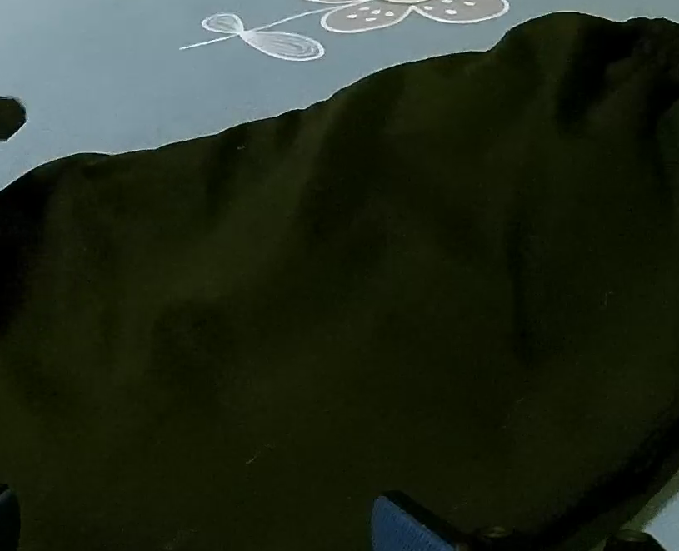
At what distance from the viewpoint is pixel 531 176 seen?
0.719ft

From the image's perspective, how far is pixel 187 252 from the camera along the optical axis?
0.247 metres

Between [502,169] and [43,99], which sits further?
[43,99]

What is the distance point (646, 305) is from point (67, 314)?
0.216 metres

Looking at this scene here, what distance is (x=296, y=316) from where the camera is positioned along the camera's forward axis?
21.7 centimetres

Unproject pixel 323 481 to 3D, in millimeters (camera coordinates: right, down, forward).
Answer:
(-4, 61, 178)

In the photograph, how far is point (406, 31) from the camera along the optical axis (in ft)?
1.243

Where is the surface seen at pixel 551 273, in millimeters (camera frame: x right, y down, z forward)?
(71, -2, 199)

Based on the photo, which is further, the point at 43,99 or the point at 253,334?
the point at 43,99

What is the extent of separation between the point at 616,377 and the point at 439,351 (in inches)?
2.29

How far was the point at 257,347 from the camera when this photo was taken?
0.212 meters

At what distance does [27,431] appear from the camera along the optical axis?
0.202 meters

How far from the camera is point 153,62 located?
0.401m

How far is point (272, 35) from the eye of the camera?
1.312ft

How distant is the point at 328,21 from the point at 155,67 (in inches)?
4.82

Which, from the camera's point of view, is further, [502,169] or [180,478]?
[502,169]

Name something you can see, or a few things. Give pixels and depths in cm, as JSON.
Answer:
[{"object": "bed sheet", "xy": [70, 22], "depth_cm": 49.4}, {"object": "black garment", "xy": [302, 313], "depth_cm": 21.7}]

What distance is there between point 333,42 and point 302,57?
26mm
